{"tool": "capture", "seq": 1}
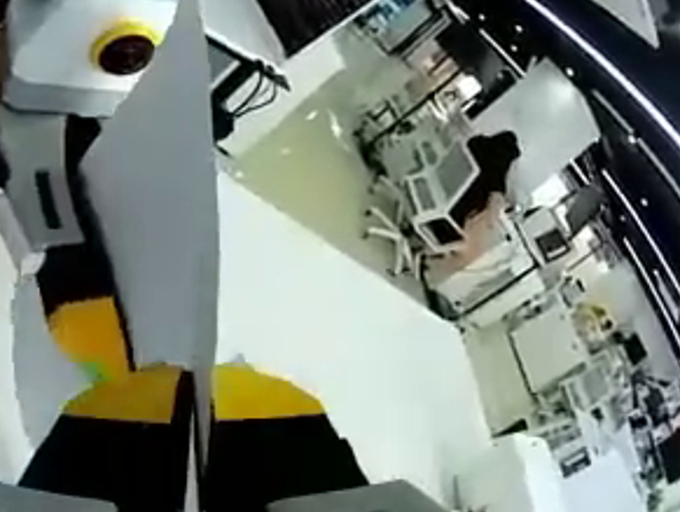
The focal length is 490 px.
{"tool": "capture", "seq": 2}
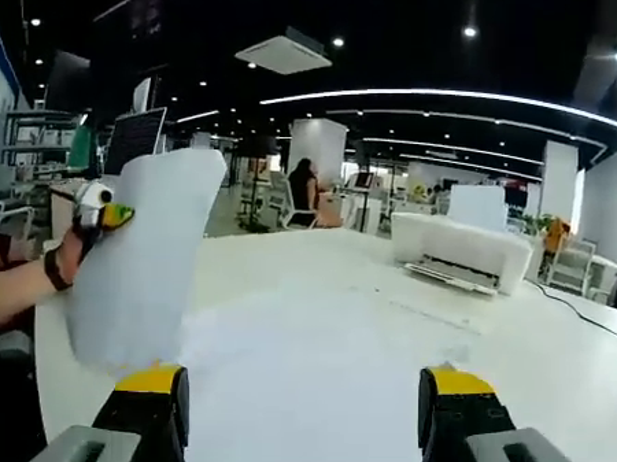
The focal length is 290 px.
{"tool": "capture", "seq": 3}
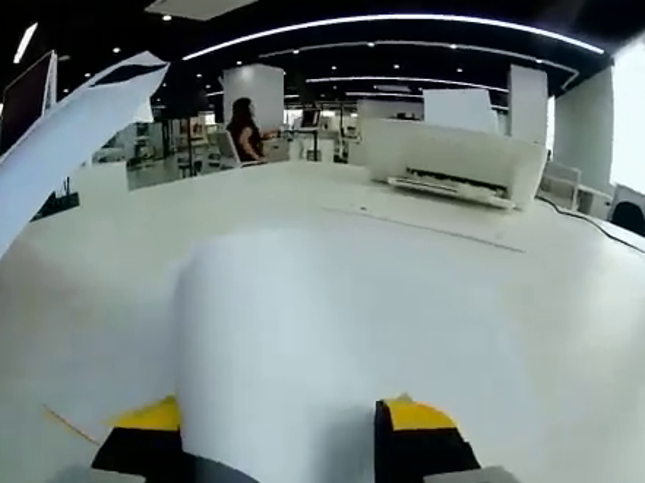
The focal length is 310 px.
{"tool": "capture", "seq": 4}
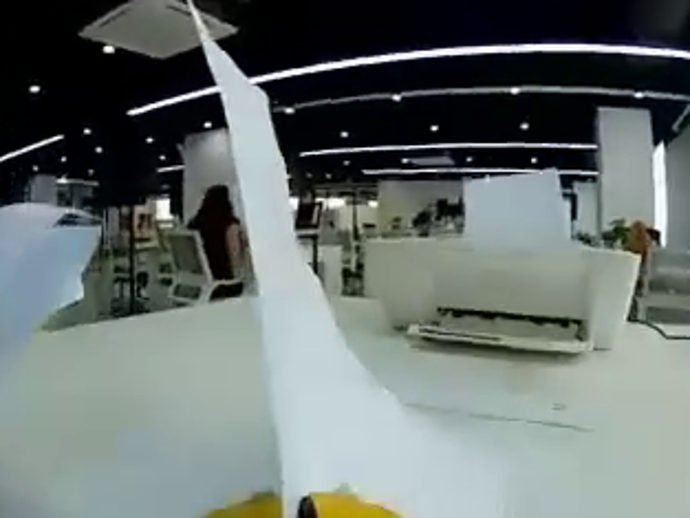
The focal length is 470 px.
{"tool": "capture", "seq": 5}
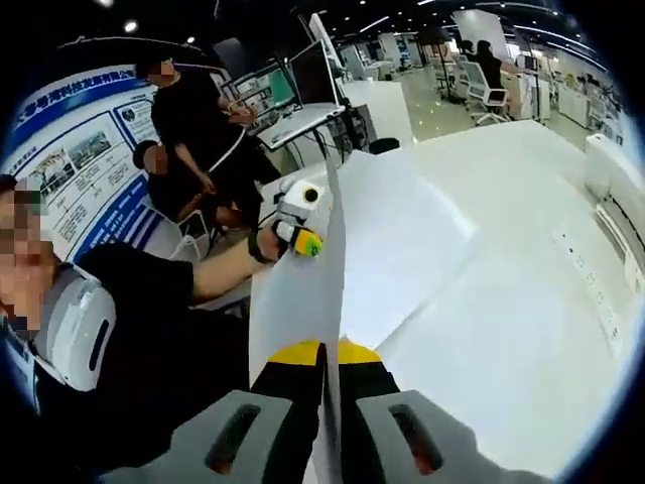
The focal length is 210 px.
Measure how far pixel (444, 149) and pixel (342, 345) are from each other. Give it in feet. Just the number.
2
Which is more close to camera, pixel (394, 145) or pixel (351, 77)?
pixel (394, 145)
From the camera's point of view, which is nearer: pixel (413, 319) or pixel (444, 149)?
pixel (413, 319)
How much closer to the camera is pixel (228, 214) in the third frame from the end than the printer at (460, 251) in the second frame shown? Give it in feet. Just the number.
1
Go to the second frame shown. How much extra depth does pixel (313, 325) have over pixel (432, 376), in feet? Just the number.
1
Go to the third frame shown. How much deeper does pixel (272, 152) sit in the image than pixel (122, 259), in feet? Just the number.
11
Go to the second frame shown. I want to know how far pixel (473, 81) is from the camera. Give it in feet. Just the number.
10
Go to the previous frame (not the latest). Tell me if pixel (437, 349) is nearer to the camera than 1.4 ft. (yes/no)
no
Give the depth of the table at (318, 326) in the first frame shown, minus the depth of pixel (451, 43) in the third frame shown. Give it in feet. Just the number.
-11
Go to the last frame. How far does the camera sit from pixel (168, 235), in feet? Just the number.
4
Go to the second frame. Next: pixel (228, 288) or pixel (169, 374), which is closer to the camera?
pixel (169, 374)
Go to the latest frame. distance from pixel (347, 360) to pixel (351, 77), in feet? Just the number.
11
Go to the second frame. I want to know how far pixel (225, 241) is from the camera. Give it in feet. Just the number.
3
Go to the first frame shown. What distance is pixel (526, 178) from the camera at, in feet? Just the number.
20
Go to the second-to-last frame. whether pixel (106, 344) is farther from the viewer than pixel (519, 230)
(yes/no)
no
